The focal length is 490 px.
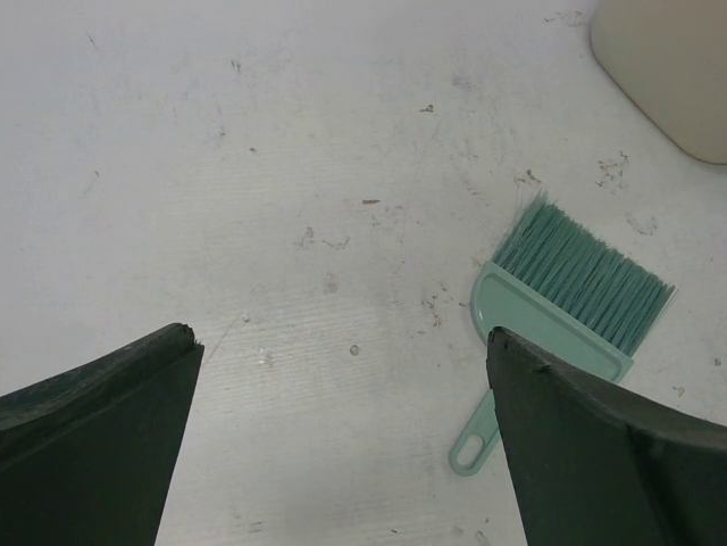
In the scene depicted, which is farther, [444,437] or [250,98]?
[250,98]

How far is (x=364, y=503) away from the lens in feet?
1.019

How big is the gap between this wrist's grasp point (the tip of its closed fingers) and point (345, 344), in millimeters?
191

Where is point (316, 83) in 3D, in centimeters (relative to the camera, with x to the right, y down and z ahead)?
(-3.7, -14.9, 38.9)

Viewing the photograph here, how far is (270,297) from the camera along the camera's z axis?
0.342 metres

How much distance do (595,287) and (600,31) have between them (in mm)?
206

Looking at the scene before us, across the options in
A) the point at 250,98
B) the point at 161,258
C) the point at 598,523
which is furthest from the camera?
the point at 250,98

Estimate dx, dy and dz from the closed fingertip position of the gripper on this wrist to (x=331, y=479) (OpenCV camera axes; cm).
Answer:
(-1.3, 11.4, 16.4)

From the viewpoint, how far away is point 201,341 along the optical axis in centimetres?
33.1

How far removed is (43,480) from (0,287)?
1.064ft

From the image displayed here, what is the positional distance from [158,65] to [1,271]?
192 mm

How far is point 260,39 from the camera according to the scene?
0.396m

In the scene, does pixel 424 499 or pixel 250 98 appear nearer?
pixel 424 499

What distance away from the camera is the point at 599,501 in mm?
77

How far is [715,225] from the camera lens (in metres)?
0.379

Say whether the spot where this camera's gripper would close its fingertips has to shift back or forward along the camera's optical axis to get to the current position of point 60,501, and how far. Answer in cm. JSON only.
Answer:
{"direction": "back", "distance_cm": 6.8}

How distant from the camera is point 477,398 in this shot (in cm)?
33.3

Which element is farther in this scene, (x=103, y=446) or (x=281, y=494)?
(x=281, y=494)

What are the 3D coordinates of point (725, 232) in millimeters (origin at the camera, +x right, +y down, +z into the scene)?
(278, -31, 378)

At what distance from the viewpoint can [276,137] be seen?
0.375 metres

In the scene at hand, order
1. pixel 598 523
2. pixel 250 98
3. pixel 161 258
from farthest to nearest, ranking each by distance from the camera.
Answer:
pixel 250 98, pixel 161 258, pixel 598 523

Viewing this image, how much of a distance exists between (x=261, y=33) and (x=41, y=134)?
0.611ft

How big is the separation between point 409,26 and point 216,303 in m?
0.274

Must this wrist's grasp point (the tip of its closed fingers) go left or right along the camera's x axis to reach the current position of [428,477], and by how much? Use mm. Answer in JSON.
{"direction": "right", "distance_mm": 50}

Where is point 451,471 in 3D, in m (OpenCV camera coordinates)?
(0.058, 0.130, 0.319)

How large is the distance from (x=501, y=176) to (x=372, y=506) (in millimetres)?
253

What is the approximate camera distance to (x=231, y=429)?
12.49 inches
